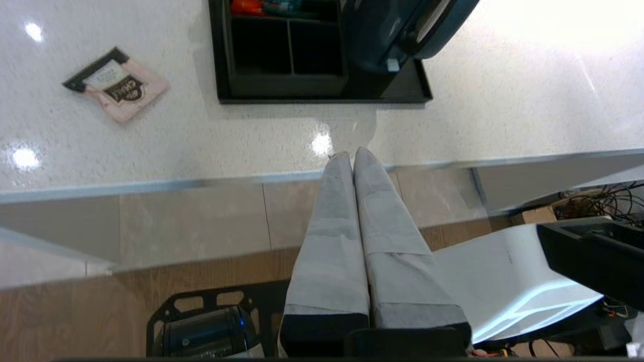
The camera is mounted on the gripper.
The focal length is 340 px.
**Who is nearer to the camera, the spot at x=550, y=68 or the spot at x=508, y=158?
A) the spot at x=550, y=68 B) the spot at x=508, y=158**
B) the spot at x=508, y=158

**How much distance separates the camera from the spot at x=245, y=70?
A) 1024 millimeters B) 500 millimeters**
B) 500 millimeters

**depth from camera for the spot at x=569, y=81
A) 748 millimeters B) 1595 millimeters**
A) 748 millimeters

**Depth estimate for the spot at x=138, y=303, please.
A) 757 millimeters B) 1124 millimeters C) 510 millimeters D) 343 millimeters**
B) 1124 millimeters

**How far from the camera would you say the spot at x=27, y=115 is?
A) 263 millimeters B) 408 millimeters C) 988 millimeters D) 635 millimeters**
B) 408 millimeters

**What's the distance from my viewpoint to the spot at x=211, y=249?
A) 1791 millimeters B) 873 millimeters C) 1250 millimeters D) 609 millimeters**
C) 1250 millimeters

